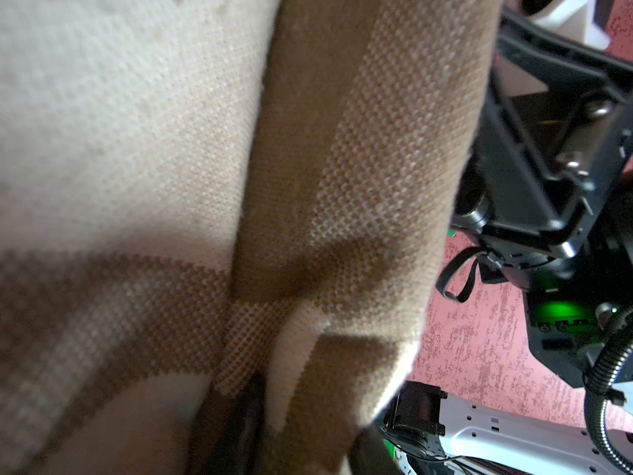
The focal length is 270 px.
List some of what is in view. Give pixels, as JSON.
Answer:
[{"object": "scarf", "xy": [354, 165]}]

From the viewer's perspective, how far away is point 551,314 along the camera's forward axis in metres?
0.201

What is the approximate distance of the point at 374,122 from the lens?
63mm

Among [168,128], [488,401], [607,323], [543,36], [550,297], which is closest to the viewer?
[168,128]

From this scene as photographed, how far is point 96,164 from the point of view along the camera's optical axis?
0.149ft

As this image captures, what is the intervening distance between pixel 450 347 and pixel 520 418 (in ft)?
1.186

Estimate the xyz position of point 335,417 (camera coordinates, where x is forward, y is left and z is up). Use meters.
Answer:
(0.072, -0.005, -0.045)

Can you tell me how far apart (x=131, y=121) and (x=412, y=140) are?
0.191 feet

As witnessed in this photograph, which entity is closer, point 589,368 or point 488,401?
point 589,368

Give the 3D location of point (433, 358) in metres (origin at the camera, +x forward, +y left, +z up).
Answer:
(0.730, -0.306, -0.299)

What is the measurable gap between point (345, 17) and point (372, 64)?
0.013 metres

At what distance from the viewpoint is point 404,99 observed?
60 millimetres

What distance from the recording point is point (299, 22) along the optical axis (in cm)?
6.7

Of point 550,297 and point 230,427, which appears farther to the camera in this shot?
point 550,297

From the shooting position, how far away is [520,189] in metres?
0.105

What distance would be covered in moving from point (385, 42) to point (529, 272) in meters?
0.194

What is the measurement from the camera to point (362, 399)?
7.3cm

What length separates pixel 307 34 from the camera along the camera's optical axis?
0.221 ft
